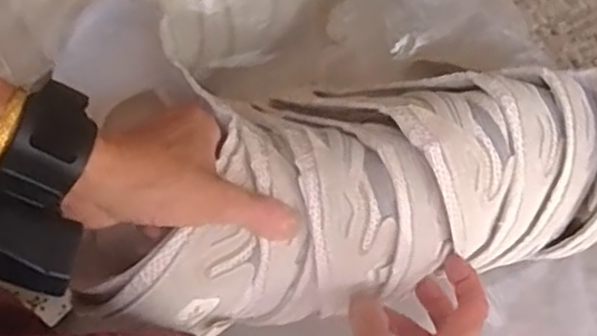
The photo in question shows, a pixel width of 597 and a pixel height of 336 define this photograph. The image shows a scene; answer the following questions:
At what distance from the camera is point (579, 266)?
57.2cm

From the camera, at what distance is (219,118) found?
0.443 meters

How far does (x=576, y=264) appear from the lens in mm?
572

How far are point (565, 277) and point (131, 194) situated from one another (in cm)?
36.2

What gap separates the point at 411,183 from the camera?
437 millimetres

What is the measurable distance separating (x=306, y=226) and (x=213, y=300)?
71mm

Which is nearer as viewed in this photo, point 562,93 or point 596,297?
point 562,93

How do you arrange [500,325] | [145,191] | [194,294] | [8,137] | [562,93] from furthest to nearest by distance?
[500,325] > [562,93] > [194,294] > [145,191] > [8,137]

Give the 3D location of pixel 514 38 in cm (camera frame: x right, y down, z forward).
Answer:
(18.2, -10.8, 62.5)

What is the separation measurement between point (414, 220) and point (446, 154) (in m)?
0.044

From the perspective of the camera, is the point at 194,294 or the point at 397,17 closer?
the point at 194,294

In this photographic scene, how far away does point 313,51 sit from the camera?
1.999 feet

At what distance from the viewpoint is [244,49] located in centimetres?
56.0

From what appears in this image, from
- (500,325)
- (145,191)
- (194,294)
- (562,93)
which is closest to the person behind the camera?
(145,191)

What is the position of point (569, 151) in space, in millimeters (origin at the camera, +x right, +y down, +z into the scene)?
(175, -10, 473)

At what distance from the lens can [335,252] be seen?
17.46 inches

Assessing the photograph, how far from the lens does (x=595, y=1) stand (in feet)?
2.200

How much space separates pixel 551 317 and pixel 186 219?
0.314m

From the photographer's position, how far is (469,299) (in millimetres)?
448

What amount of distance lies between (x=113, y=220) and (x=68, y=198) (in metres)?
0.034

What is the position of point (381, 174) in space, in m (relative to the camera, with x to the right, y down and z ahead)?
(0.050, 0.004, 0.441)

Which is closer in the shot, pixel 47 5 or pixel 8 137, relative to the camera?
pixel 8 137

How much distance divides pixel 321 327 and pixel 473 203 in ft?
0.474
